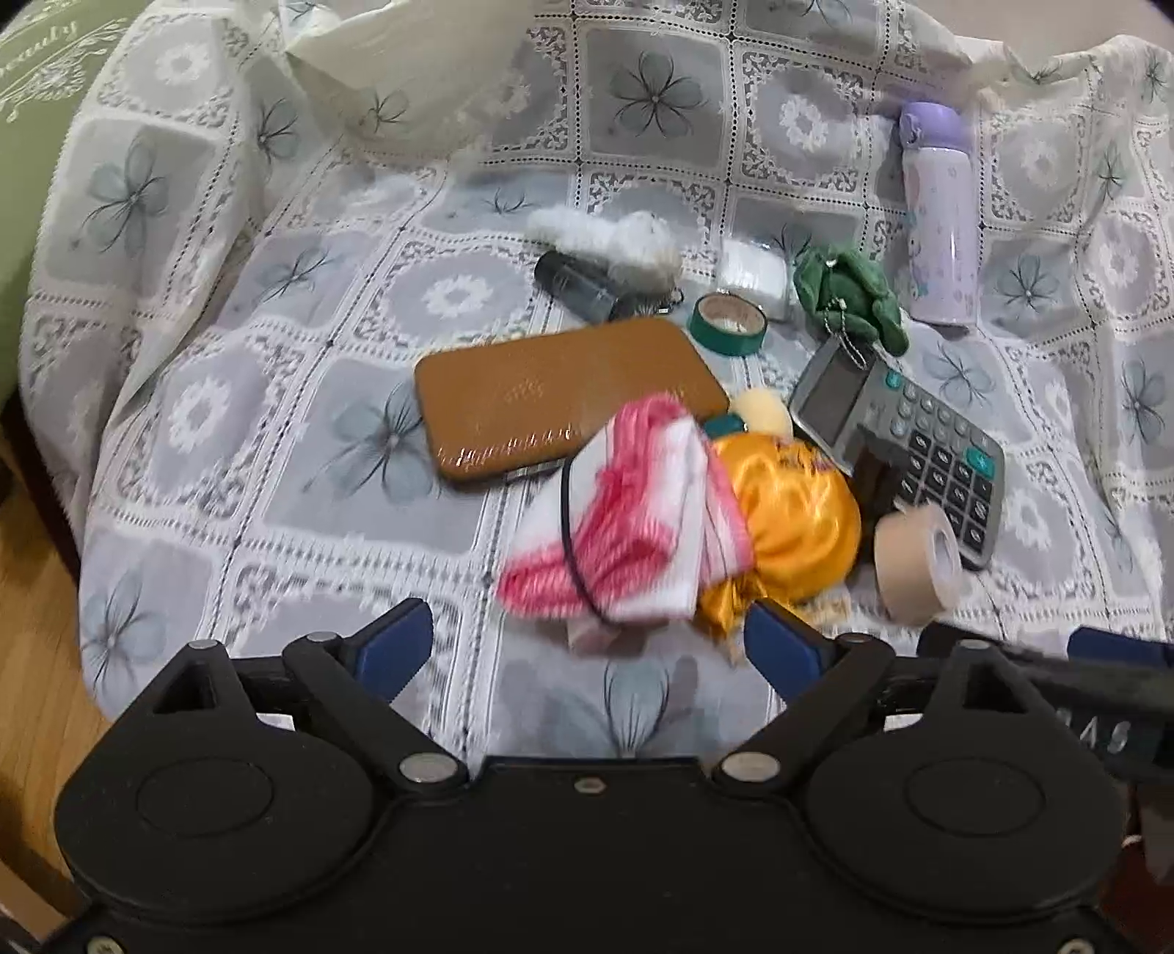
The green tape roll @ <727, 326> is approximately 46 mm in width.
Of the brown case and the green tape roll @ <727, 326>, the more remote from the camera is the green tape roll.
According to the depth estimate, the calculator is 256 mm from the camera.
